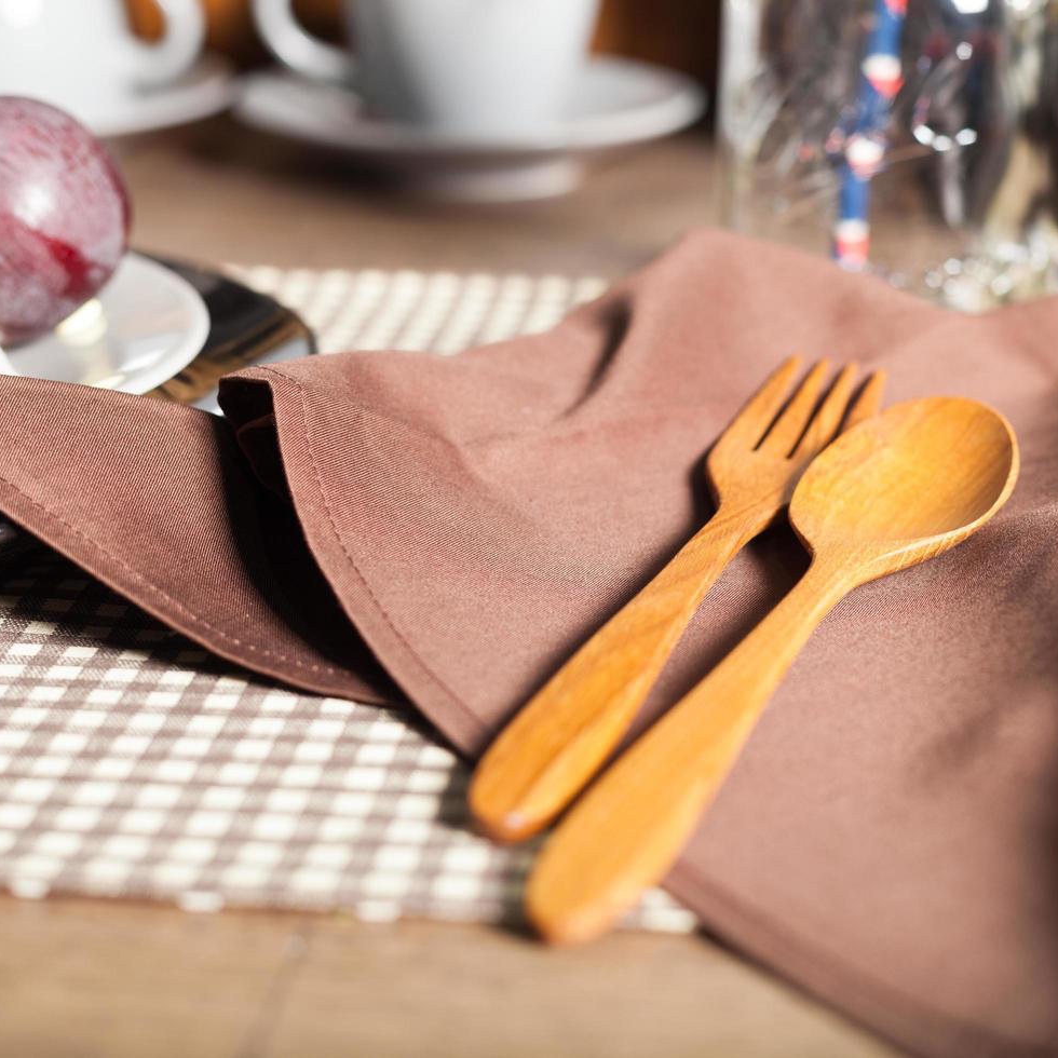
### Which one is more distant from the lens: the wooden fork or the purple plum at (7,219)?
I think the purple plum.

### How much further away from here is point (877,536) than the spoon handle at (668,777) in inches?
Point (877,536) is farther by 2.8 in.

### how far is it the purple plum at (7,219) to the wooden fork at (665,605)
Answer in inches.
Roughly 7.4 in.

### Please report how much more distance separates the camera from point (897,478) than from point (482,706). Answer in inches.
Depth difference is 2.3 in.

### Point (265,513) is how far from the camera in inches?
Maybe 17.1 in.

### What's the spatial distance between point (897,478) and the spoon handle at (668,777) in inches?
Approximately 4.4 in.

